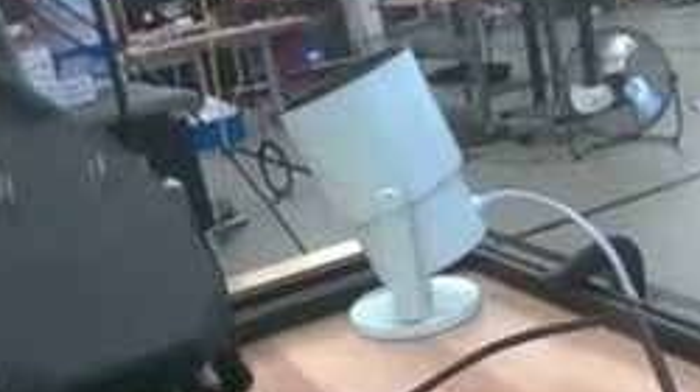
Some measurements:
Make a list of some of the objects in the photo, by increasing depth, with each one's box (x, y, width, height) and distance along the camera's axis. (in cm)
1. white desk lamp: [283, 50, 204, 292]; 62.6 cm
2. silver floor fan: [557, 28, 129, 132]; 464.0 cm

